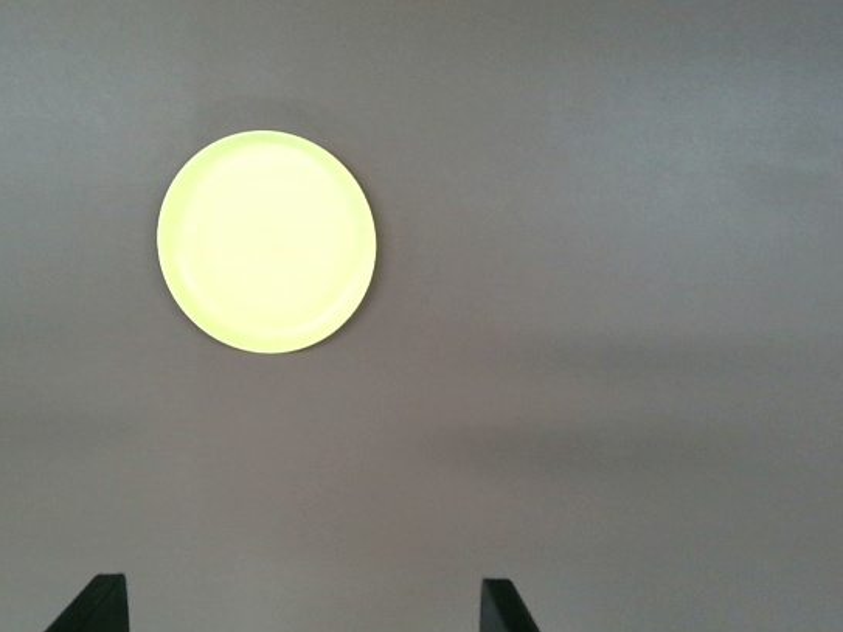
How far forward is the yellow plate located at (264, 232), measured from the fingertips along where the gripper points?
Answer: It's 14.7 in.
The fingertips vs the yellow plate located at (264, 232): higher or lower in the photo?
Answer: In the photo, the fingertips appear lower than the yellow plate located at (264, 232).
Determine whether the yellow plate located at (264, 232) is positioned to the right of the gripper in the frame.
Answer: no
